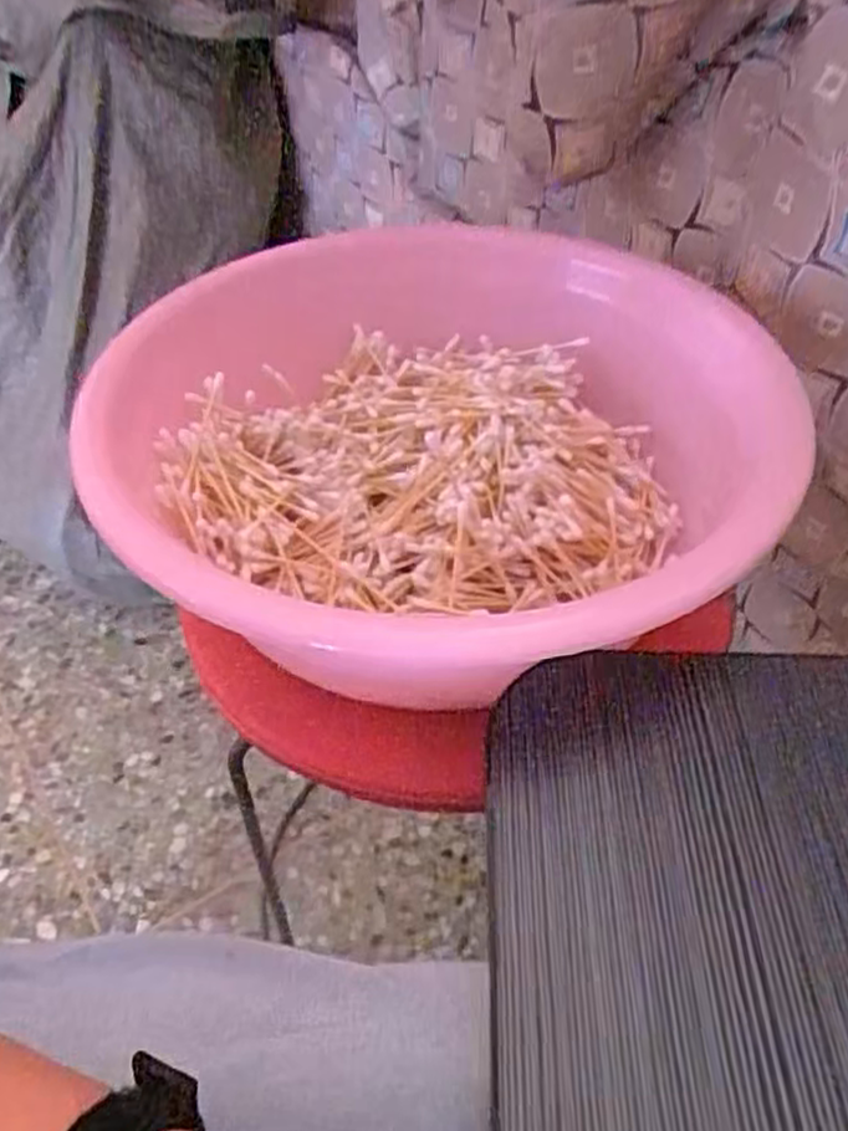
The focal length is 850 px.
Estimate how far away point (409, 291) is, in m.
0.403
